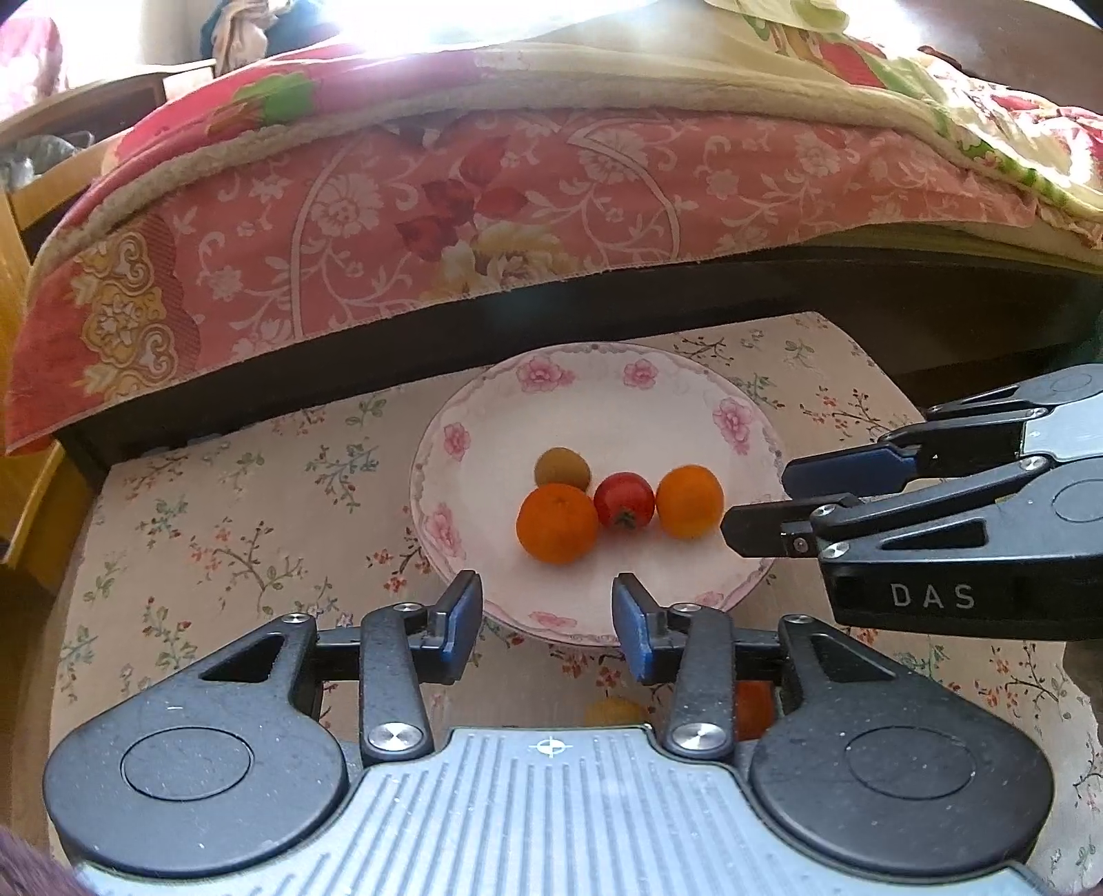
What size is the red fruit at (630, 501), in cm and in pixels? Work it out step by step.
True size ≈ 2.8 cm
Endpoints: (593, 501), (654, 501)
Size in pixels = 654 - 593 = 61 px
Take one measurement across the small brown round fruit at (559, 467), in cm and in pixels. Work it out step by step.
True size ≈ 2.6 cm
Endpoints: (535, 465), (590, 470)
Size in pixels = √((590 - 535)² + (470 - 465)²) = 55 px
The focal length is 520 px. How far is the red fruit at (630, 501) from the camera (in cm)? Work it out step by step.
Depth = focal length × true size / size in pixels = 520 × 2.8 / 61 = 23.9 cm
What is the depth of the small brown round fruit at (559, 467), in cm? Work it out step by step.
Depth = focal length × true size / size in pixels = 520 × 2.6 / 55 = 24.6 cm
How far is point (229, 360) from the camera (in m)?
0.273
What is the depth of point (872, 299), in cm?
38.4
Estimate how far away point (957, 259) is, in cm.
38.2
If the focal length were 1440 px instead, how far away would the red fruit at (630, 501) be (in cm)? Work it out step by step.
Depth = focal length × true size / size in pixels = 1440 × 2.8 / 61 = 66.1 cm
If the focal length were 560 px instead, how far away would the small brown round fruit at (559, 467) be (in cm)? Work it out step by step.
Depth = focal length × true size / size in pixels = 560 × 2.6 / 55 = 26.5 cm
